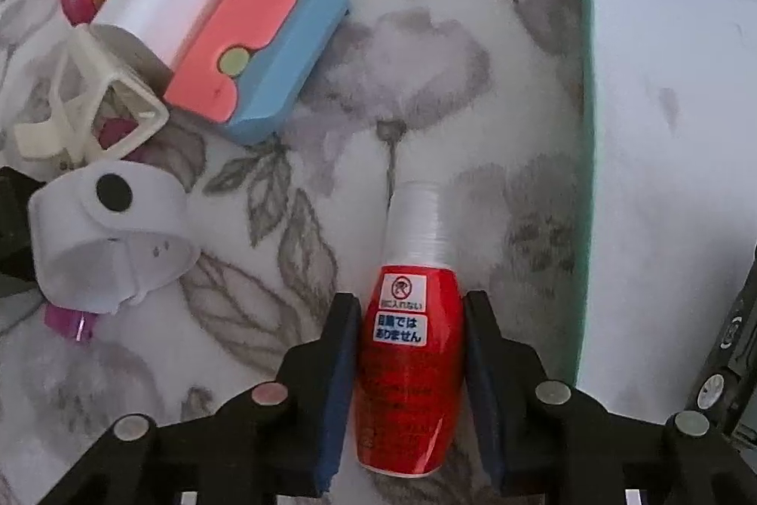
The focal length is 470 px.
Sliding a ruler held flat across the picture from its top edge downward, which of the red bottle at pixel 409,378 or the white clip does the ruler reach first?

the white clip

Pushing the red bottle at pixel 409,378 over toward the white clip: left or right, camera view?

left

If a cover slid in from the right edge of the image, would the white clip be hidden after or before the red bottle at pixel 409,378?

after

